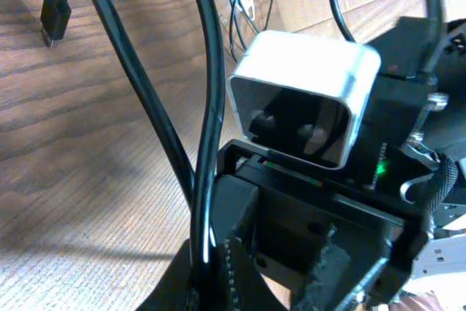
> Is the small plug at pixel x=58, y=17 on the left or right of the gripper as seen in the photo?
left
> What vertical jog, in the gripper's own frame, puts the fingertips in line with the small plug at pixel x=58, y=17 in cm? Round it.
up 7
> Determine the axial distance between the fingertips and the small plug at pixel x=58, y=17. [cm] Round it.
11
